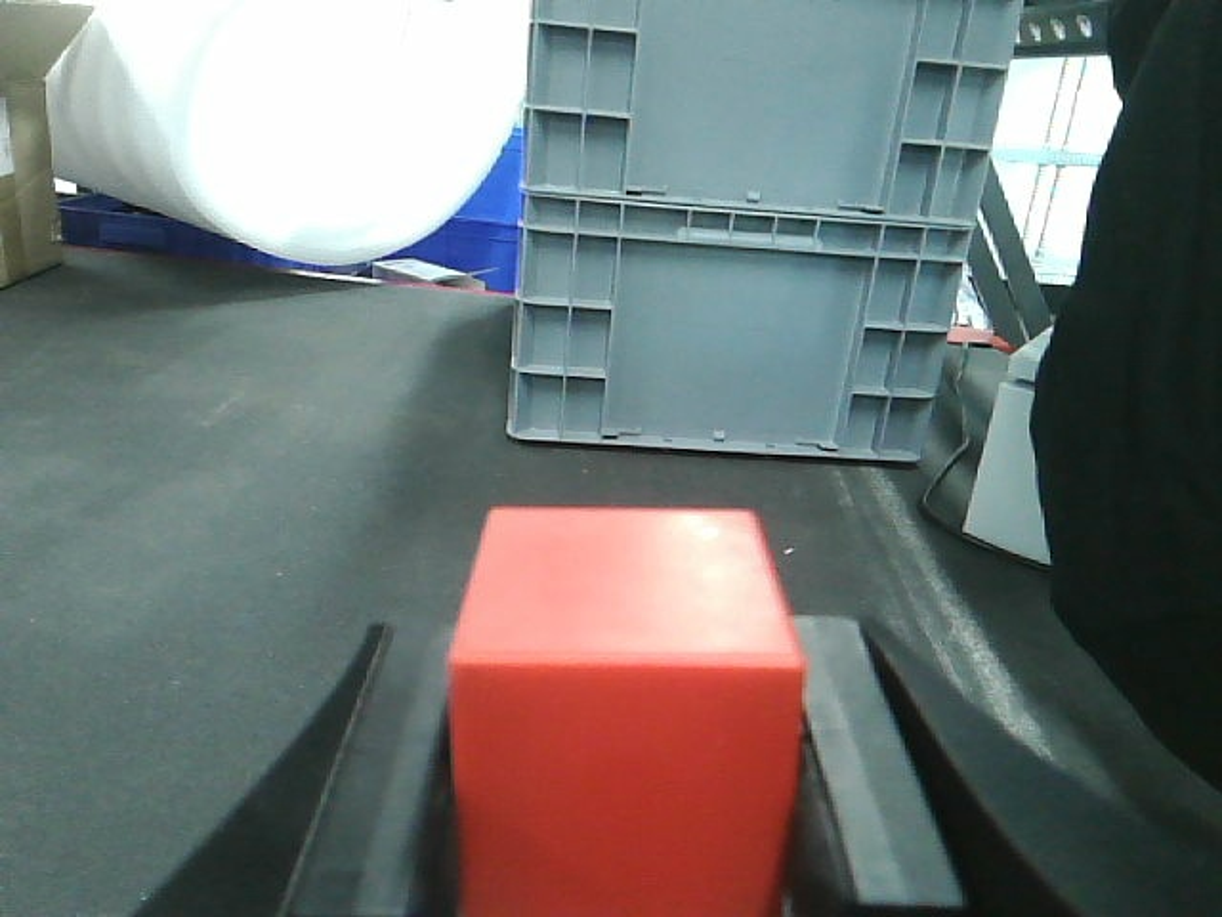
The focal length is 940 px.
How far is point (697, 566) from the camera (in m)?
0.099
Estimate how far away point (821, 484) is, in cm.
85.0
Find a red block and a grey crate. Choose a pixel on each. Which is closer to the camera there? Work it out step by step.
Red block: pixel (627, 763), depth: about 8.7 cm
Grey crate: pixel (745, 247), depth: about 82.7 cm
Depths: 8.7 < 82.7
Closer: red block
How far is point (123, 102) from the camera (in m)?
1.145
